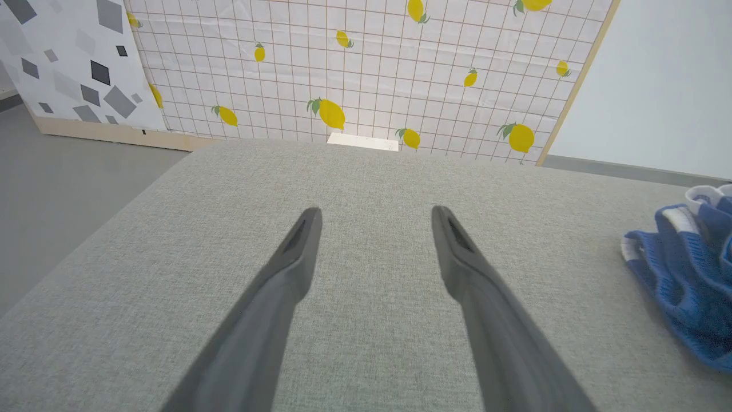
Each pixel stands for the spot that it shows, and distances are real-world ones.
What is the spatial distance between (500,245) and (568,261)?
0.191 ft

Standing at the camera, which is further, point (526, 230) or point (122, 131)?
point (122, 131)

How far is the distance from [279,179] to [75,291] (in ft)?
0.630

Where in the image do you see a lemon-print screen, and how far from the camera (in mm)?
[366,69], 796 mm

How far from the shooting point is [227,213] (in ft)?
0.892

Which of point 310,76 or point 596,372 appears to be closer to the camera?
point 596,372

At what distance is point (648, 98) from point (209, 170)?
133.9 centimetres

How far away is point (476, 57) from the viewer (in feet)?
2.459

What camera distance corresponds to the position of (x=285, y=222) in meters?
0.263

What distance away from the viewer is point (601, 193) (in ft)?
1.129

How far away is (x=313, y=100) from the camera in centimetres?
86.7

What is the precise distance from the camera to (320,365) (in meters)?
0.165

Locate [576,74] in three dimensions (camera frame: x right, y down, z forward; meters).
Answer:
(0.584, -0.329, 0.745)

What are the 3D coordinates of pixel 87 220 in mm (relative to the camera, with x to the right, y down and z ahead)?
(-785, 72, 777)

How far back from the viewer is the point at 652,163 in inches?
41.56

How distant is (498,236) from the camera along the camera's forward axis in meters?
0.262

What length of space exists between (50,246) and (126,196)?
21.9 centimetres

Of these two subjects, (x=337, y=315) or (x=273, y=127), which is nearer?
(x=337, y=315)

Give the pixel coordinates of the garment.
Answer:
(685,269)
